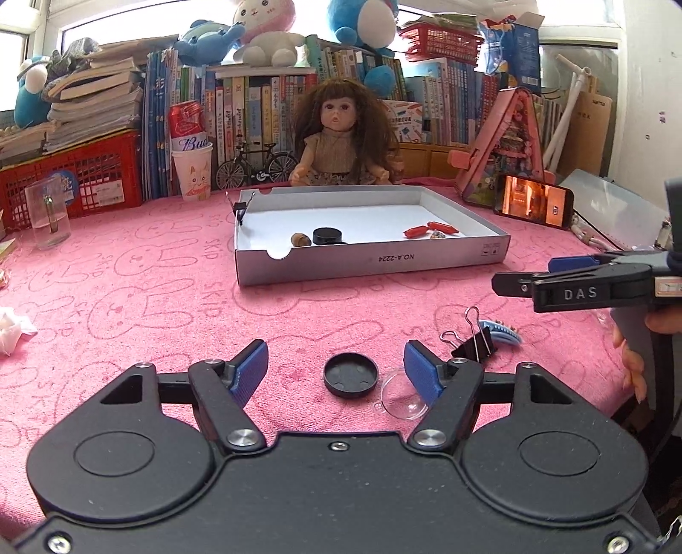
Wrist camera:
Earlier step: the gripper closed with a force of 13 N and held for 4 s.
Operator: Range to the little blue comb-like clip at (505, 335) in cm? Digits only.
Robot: 21.3
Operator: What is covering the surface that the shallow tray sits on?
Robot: It is covered with a pink cloth that has a rabbit pattern.
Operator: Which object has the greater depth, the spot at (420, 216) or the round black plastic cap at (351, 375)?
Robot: spot at (420, 216)
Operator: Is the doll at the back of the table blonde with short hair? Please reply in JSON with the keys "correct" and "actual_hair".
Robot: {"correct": false, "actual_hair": "long and brown"}
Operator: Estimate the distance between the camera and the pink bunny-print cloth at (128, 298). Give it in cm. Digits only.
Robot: 24.7
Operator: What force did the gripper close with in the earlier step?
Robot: The gripper closed with a force of 13 N.
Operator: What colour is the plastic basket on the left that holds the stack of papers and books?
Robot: The basket is red.
